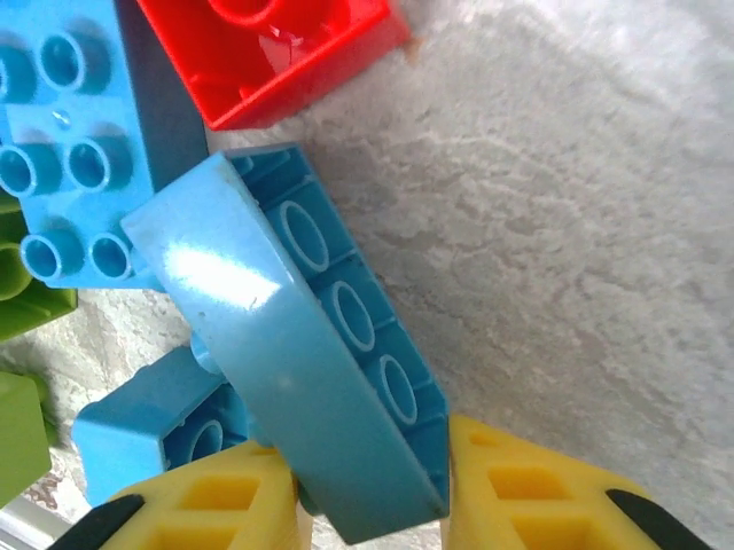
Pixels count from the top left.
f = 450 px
* **lens-to-surface at (x=525, y=273) distance:** 9 cm
* **farther from lens, the surface at (x=6, y=220) or the surface at (x=577, y=38):** the surface at (x=6, y=220)
* **straight-line distance the surface at (x=356, y=304) to the surface at (x=525, y=273):** 3 cm
* **camera-to-surface at (x=399, y=147) distance:** 8 cm
* **camera-to-surface at (x=356, y=304) distance:** 8 cm
* **est. distance the surface at (x=6, y=220) to the surface at (x=572, y=191):** 11 cm
